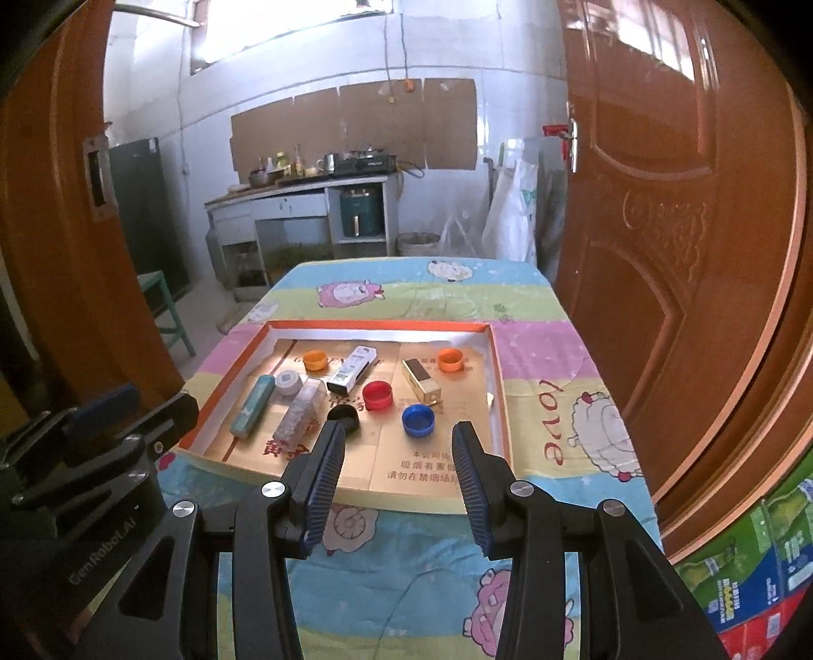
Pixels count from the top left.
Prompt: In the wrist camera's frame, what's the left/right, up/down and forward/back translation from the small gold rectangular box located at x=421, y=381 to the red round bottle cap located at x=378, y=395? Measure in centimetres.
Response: left by 4.4, down by 1.5 and forward by 0.8

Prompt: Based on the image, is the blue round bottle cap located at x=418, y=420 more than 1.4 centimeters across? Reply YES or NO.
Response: YES

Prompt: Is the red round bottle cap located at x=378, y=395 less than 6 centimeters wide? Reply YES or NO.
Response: YES

